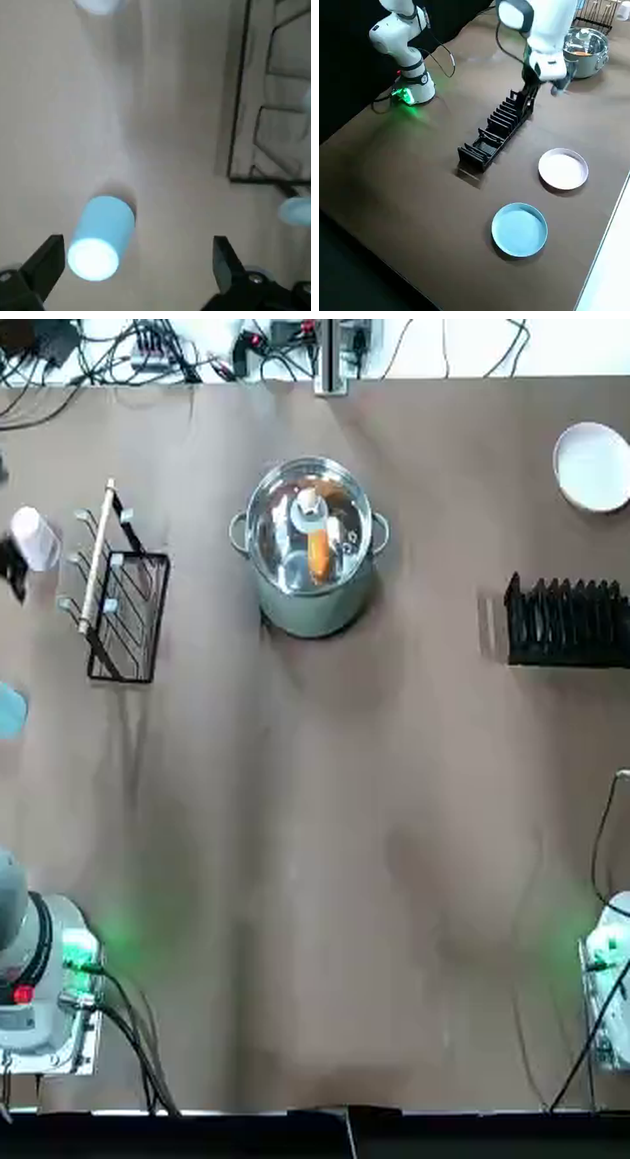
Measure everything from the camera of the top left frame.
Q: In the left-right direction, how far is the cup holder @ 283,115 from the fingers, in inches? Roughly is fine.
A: 6 in right
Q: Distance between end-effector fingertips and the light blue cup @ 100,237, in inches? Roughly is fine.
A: 5 in
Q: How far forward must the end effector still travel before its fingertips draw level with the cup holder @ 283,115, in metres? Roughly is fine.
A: 0.16 m
